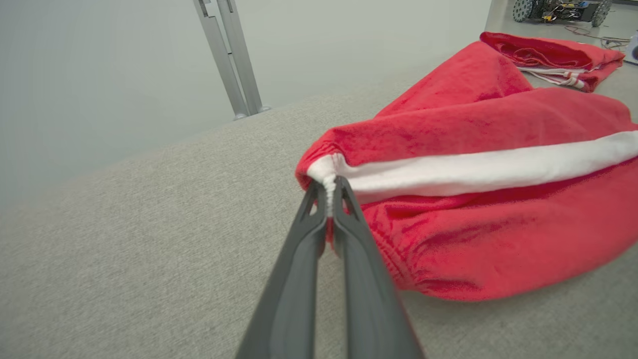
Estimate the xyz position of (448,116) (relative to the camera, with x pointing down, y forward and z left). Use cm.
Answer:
(-3.5, 13.4, -7.1)

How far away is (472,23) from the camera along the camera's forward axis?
0.897 meters

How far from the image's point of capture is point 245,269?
0.169m

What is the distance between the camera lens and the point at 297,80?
2.246 ft

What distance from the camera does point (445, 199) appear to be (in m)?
0.128

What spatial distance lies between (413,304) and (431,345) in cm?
2.1

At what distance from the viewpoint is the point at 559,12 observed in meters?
1.917

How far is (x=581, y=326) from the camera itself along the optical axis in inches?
5.10

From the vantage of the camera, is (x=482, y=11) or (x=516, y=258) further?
(x=482, y=11)

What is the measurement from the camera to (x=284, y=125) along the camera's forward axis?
12.43 inches

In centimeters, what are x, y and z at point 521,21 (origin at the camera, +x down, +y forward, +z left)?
(-143.3, 208.8, -184.1)

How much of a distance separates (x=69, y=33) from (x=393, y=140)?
24.74 inches

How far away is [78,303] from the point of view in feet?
0.535

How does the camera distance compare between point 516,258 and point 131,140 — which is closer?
point 516,258

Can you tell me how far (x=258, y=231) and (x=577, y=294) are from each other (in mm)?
209

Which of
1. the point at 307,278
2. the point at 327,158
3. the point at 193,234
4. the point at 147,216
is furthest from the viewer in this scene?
the point at 147,216

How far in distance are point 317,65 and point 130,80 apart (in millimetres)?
454

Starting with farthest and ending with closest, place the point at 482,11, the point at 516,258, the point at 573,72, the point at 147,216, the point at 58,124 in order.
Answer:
the point at 482,11, the point at 58,124, the point at 573,72, the point at 147,216, the point at 516,258

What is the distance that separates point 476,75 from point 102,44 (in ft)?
2.063

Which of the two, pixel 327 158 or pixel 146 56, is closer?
pixel 327 158

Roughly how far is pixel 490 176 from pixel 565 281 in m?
0.089

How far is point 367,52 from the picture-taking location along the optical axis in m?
0.744

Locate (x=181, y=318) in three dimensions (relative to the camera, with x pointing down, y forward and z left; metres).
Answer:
(0.085, 0.150, 0.084)
